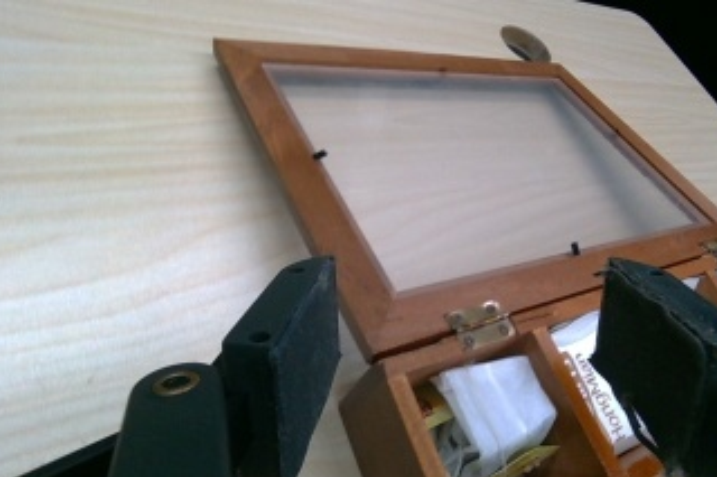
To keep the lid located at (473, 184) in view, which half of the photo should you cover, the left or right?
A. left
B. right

A. left

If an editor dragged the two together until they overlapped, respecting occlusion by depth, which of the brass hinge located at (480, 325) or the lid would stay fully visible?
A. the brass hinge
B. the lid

A. the brass hinge

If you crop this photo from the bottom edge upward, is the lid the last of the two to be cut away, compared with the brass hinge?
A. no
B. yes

B. yes

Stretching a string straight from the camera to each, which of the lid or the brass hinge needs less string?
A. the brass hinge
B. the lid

A. the brass hinge

